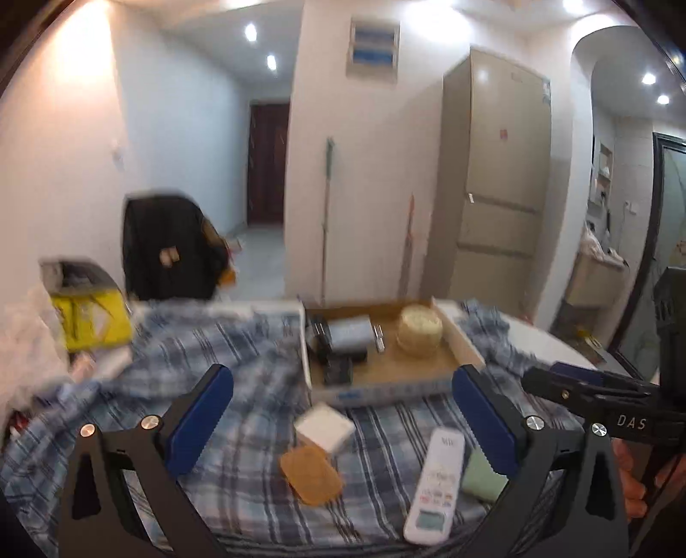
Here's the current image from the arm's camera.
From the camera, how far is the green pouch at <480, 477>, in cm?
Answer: approx. 19.5 centimeters
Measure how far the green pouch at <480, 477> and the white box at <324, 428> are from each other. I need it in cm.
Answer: approx. 17.8 centimeters
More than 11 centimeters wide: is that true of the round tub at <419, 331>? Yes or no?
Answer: no
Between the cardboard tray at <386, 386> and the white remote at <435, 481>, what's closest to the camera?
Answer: the white remote
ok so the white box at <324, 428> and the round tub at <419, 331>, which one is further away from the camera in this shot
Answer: the round tub
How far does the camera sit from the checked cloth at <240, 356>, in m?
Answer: approx. 0.359 meters
